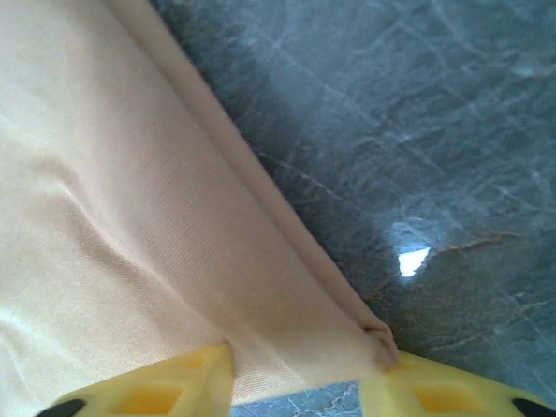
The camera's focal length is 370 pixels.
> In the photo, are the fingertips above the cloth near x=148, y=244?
No.
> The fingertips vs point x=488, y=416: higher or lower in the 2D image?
Higher.
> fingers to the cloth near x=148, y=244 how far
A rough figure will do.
About 2 in.
